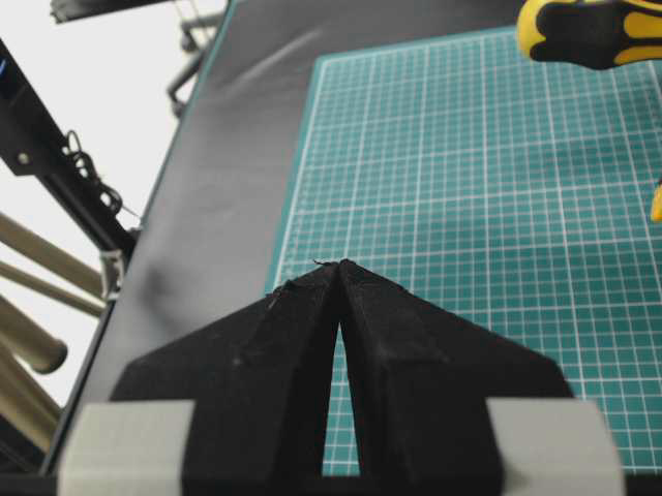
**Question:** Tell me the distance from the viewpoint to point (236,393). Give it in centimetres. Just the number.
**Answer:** 7.3

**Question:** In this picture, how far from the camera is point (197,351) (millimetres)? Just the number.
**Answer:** 84

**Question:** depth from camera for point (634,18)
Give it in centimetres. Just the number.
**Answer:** 26.4

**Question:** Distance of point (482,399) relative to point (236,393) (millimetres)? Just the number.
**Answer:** 27

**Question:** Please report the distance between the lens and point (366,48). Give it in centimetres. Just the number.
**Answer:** 61.3

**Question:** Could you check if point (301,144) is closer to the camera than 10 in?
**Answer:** no

